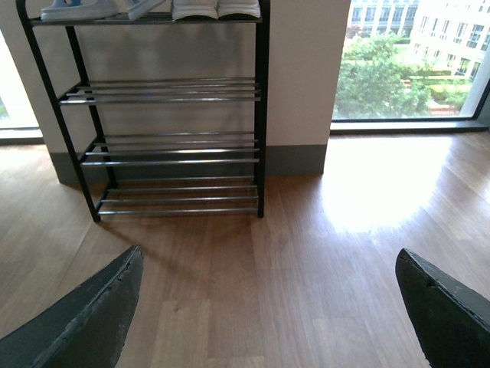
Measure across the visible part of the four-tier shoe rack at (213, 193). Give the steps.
Real size ≈ 51.3 cm
Opposite edges: (53, 110), (266, 110)
Apparent size = 266 − 53 = 213 px
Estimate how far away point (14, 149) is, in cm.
131.8
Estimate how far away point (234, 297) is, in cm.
69.1
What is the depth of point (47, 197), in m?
1.014
